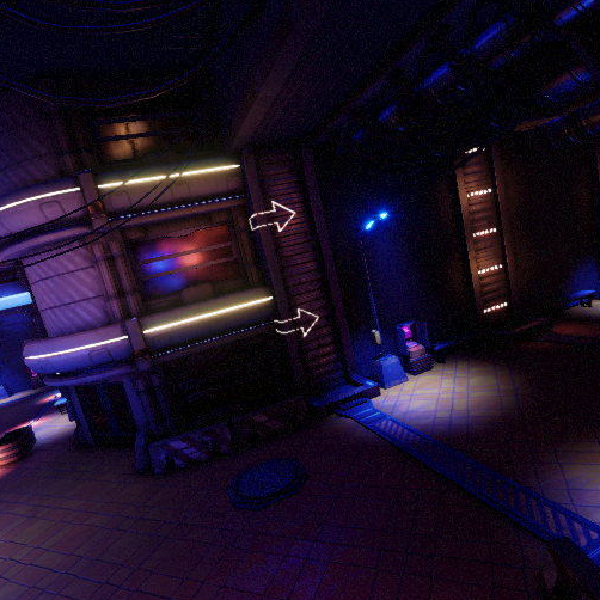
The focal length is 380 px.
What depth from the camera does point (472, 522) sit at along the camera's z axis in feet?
22.2

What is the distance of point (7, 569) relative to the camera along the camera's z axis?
8.33 m

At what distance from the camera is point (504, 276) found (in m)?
17.7

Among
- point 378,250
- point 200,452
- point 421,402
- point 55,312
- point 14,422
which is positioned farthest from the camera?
point 14,422

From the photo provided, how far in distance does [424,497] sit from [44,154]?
47.9ft

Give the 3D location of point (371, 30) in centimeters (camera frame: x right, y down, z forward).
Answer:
(137, -521, 790)

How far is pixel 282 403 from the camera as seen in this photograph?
41.0 feet

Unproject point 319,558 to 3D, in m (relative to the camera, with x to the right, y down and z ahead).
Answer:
(0.36, 4.77, 6.70)

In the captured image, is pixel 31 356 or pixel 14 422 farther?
pixel 14 422

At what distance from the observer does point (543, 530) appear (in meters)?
6.20

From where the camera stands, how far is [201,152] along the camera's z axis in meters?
14.0

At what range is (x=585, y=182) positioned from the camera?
19588mm

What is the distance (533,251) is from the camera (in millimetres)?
18520

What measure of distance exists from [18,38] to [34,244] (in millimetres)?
5479

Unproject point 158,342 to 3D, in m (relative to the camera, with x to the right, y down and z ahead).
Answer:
(-4.76, 1.46, 12.65)

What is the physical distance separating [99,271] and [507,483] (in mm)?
12926

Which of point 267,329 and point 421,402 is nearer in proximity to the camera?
point 421,402

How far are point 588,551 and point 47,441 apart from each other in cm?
1968

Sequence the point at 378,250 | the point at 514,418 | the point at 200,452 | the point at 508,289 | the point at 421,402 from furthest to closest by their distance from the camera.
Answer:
the point at 508,289 > the point at 378,250 > the point at 421,402 > the point at 200,452 > the point at 514,418

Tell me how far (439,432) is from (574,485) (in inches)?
132

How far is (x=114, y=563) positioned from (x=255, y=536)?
10.3 feet

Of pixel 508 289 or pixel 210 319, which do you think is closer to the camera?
pixel 210 319

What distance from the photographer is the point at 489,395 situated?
38.3 feet
